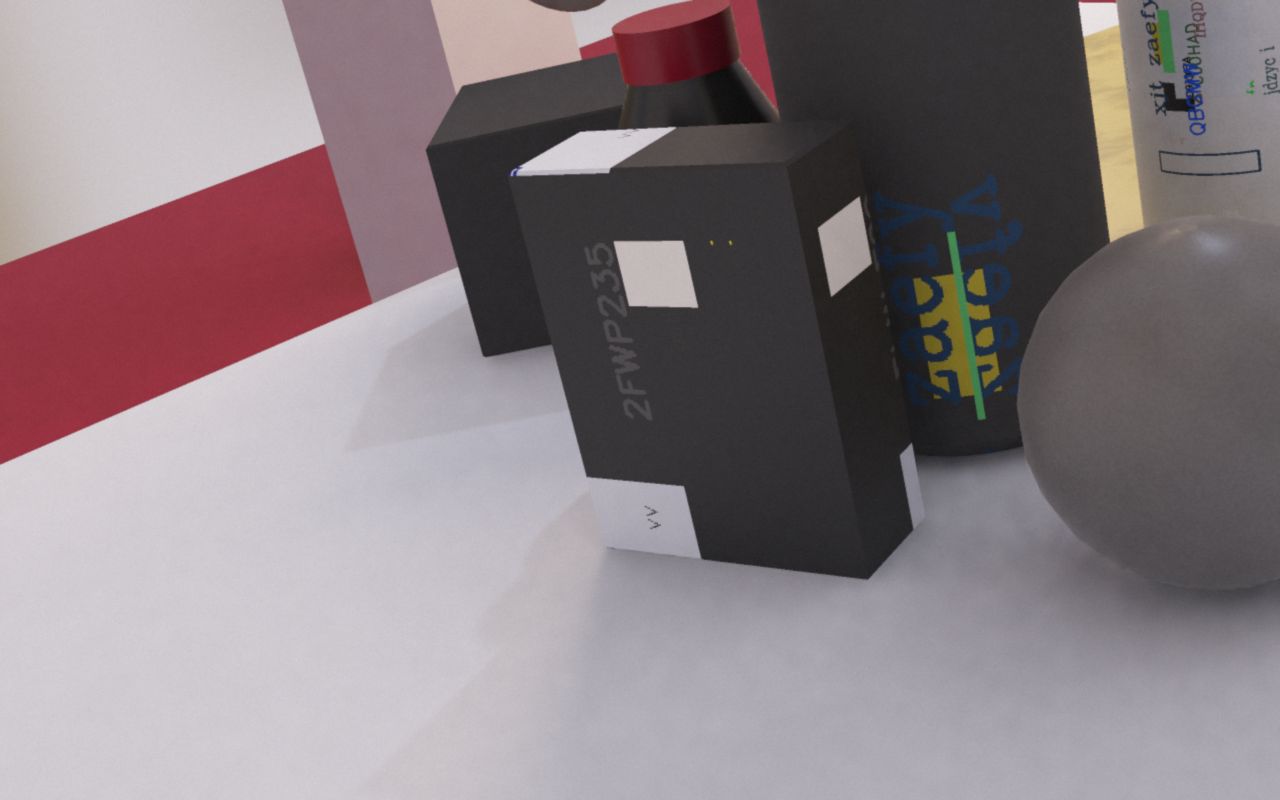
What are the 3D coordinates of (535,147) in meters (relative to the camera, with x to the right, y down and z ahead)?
(-0.031, -0.075, 0.537)

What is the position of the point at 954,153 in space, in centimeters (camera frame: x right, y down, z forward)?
(6.8, -5.4, 39.2)

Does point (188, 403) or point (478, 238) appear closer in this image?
point (478, 238)

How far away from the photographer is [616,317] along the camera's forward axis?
39.2cm

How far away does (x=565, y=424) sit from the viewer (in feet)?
1.649

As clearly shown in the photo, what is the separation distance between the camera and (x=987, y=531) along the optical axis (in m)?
0.394

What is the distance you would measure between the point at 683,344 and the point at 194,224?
453.3 cm

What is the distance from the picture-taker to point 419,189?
70.95 inches

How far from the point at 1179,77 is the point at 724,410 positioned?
159mm

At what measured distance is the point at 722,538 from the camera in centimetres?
40.4

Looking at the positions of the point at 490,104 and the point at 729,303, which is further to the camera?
the point at 490,104

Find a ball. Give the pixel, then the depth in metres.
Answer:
[1165, 402], 0.315 metres

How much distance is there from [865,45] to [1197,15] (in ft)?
0.352

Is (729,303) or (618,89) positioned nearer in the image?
(729,303)

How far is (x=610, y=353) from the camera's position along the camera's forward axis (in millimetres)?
398

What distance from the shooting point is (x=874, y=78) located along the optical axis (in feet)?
1.276

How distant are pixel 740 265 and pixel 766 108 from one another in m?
0.090

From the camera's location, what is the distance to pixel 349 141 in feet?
6.191
